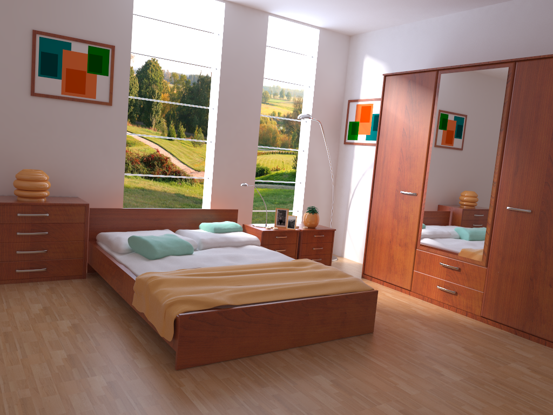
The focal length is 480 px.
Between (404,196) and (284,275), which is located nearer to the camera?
(284,275)

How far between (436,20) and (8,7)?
12.3ft

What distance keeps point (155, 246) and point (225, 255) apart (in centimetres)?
56

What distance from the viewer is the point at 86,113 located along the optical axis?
13.6 ft

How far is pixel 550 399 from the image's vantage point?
8.25 feet

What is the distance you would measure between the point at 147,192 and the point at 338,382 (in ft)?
15.8

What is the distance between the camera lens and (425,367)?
2.78 m

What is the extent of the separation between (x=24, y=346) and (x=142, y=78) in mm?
4585

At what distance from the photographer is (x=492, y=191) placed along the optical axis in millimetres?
3638

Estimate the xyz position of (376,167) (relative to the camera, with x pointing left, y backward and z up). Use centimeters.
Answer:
(-97, -463, 38)

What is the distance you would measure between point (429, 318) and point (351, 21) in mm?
3133

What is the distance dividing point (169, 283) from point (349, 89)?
3664 millimetres

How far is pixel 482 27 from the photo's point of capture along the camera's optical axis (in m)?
4.23

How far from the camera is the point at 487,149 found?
367cm

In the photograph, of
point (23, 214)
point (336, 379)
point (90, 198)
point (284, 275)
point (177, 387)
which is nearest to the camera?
point (177, 387)

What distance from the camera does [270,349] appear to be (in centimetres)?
279

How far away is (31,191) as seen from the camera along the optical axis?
3.68 metres

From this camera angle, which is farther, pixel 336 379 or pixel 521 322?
pixel 521 322

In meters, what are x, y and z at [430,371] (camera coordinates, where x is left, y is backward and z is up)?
(-0.88, -2.73, -0.93)

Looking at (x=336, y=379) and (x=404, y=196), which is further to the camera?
(x=404, y=196)

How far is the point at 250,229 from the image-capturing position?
465 cm

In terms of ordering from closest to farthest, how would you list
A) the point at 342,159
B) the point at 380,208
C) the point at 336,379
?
1. the point at 336,379
2. the point at 380,208
3. the point at 342,159

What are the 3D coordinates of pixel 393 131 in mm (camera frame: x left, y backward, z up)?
(-1093, -4458, 711)
